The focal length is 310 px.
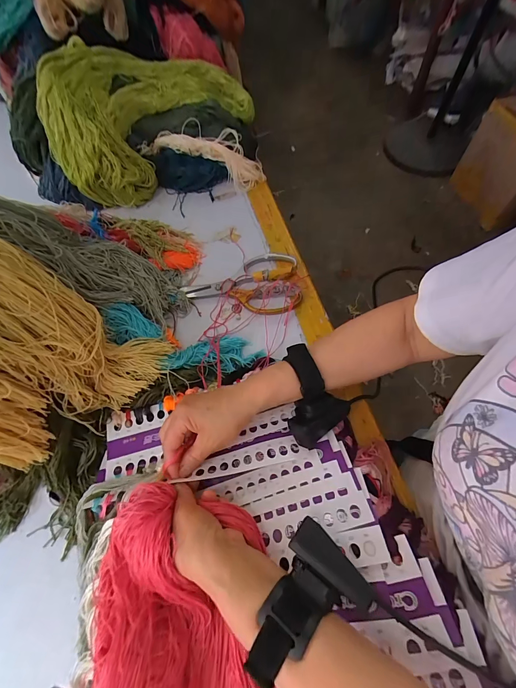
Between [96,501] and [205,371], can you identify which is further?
[205,371]

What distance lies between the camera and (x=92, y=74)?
21.75 inches

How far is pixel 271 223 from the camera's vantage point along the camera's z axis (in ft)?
1.871

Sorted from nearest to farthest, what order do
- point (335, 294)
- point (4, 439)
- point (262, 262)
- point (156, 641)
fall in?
1. point (156, 641)
2. point (4, 439)
3. point (262, 262)
4. point (335, 294)

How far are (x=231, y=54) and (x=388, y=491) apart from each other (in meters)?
1.071

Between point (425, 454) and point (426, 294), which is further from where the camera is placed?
point (425, 454)

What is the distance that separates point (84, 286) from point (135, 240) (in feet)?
0.553

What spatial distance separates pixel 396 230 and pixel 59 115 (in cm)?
144.9

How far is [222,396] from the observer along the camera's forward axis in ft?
1.068

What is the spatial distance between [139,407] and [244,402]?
161 millimetres

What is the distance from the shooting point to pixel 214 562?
0.238 m

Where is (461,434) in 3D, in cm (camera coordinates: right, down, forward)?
(14.4, 6.4, 21.8)

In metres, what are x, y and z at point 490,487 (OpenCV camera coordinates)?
(0.147, 0.091, 0.196)

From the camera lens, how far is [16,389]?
11.55 inches

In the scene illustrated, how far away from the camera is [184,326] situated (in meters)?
0.480

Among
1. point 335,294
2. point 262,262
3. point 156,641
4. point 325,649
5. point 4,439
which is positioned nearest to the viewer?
point 325,649

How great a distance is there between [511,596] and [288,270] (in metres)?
0.430

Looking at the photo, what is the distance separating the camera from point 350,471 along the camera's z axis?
328mm

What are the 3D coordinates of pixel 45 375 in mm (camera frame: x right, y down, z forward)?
(-216, 32, 315)

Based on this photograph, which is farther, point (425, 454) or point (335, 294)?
point (335, 294)

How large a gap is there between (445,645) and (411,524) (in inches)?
3.75

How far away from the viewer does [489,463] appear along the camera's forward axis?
19.6 cm

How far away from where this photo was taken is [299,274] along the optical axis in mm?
501
